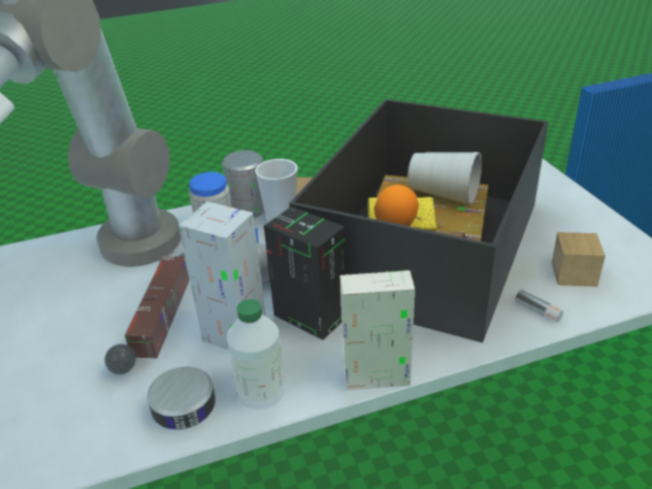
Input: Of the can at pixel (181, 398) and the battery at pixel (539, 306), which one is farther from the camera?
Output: the battery
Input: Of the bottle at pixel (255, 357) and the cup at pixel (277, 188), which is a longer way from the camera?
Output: the cup
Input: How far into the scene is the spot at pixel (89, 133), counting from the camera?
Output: 1010 millimetres
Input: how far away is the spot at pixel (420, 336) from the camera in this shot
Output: 970 millimetres
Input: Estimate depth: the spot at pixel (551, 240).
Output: 1151 millimetres
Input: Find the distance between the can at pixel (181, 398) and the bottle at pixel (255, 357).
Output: 117 millimetres
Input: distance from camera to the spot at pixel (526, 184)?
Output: 1034 millimetres
